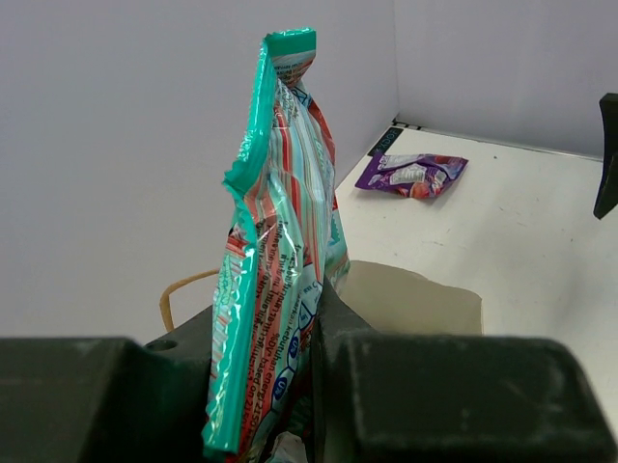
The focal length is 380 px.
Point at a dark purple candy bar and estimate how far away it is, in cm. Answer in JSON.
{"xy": [417, 176], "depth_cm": 66.5}
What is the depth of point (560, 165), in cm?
65.7
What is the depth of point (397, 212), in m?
0.677
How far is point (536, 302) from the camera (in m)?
0.510
